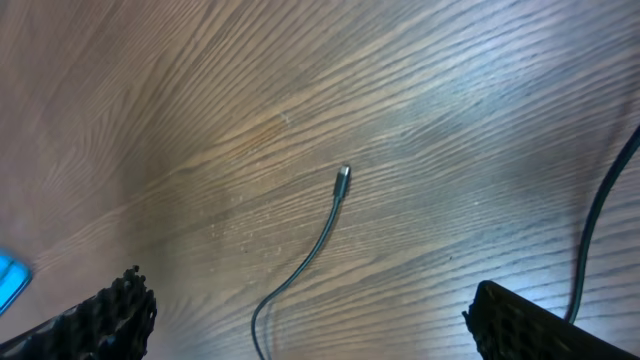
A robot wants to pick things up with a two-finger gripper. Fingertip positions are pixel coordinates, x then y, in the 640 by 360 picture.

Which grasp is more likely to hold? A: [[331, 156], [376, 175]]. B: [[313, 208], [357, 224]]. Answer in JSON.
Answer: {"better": "B", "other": "misses"}

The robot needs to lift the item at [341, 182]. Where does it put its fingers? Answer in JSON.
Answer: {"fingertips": [[323, 204], [350, 215]]}

